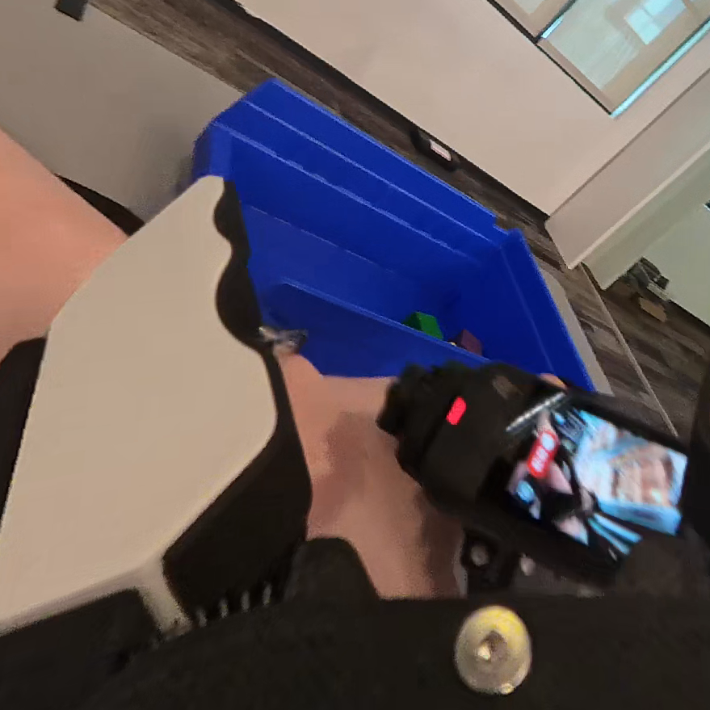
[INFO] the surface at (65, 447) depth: 0.084 meters.
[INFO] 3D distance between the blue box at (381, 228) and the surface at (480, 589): 0.407 meters.
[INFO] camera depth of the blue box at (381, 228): 0.576 meters.
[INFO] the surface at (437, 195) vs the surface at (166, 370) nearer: The surface at (166, 370).
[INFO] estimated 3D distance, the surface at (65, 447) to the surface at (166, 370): 0.013 meters.
